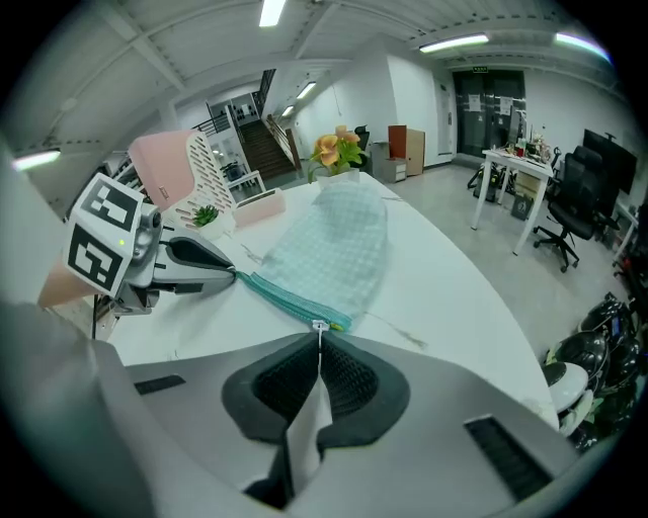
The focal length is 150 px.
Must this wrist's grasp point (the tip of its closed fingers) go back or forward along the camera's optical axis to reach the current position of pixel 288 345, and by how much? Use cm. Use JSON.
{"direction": "back", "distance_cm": 2.1}

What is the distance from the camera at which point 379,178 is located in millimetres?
2684

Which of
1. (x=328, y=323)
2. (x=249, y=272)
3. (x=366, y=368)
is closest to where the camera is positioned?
(x=366, y=368)

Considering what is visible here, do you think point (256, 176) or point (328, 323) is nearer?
point (328, 323)

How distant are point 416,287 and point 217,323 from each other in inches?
8.63

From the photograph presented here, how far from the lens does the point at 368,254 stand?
15.1 cm

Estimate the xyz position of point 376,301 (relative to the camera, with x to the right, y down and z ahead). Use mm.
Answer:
(49, 41, 129)

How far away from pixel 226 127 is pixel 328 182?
5.37 metres

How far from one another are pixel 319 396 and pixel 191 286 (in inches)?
6.70

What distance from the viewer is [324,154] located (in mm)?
238

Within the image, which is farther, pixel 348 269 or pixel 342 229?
pixel 342 229

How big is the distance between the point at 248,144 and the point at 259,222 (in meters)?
5.12

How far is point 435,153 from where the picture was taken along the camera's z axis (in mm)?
2630

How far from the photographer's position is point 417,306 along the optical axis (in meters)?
0.12

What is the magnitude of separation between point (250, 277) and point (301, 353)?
130mm

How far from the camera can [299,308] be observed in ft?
0.46

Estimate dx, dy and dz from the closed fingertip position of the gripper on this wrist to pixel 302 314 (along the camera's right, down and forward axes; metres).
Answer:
(-0.011, 0.001, 0.030)

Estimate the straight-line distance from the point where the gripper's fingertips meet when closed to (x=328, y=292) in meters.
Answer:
0.04

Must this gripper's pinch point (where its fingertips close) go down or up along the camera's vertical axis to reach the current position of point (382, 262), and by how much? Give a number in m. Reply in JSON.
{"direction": "up", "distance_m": 0.047}

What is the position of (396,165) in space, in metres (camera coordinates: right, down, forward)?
(1.261, -1.545, 2.213)

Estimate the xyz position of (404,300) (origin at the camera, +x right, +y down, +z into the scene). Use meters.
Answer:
(0.074, 0.040, 0.124)

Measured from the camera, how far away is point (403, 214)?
22.5 cm

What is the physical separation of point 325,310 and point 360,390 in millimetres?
74

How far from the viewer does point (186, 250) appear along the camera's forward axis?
165 millimetres

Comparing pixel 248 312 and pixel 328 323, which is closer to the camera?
pixel 328 323

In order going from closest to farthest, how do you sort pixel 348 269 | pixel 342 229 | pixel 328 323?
pixel 328 323, pixel 348 269, pixel 342 229

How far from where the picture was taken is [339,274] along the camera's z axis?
0.490ft
